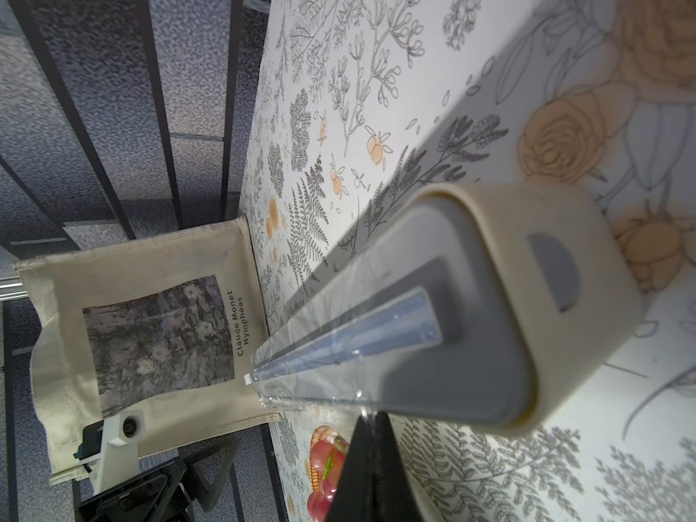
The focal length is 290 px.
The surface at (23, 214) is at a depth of 20.6 in.
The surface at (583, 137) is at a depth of 3.4 in.
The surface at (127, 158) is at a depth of 18.9 in.
